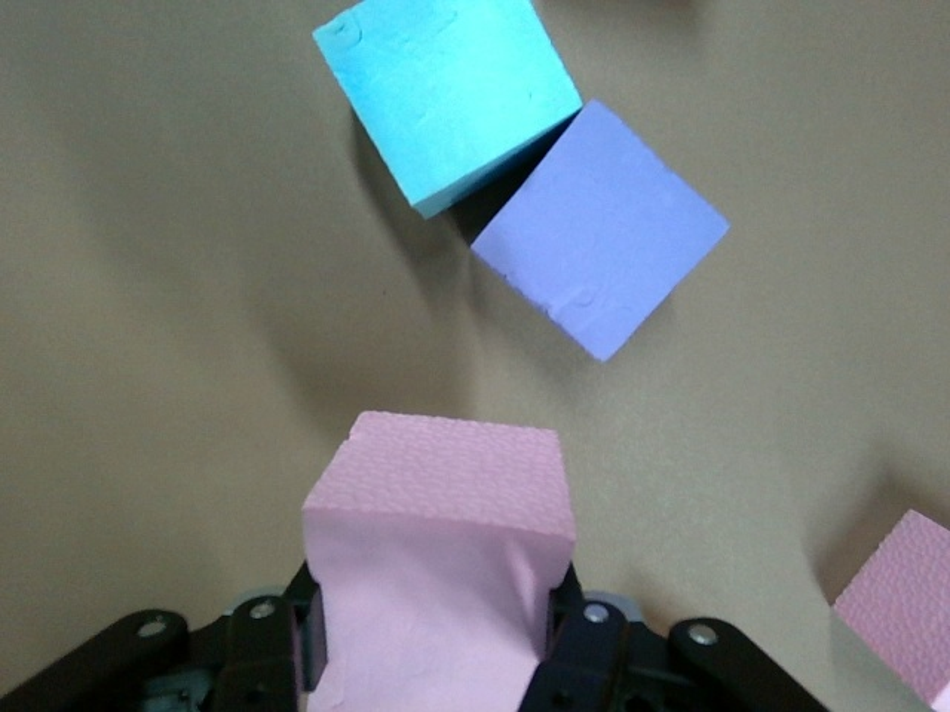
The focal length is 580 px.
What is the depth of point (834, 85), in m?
0.228
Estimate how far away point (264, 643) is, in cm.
10.2
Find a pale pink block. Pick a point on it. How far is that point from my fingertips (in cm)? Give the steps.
Where the fingertips would meet: at (443, 579), depth: about 16.4 cm
Pale pink block: at (440, 519), depth: about 12.2 cm
Ahead = object depth - fingertip depth = 12.2 - 16.4 = -4.2 cm
Right of the fingertips: about 0.2 cm
Down from the fingertips: about -2.9 cm
Distance = sqrt(ahead^2 + right^2 + down^2) = sqrt((-4.2)^2 + 0.2^2 + (-2.9)^2) = 5.1 cm
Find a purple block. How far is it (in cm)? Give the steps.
Pixel: (598, 236)
Edge pixels: (536, 304), (661, 163)
Apparent size = sqrt((661 - 536)^2 + (304 - 163)^2) = 188 px
Real size: about 5.8 cm
Distance = focal length * real size / apparent size = 580 * 5.8 / 188 = 17.9 cm
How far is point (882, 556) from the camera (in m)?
0.261
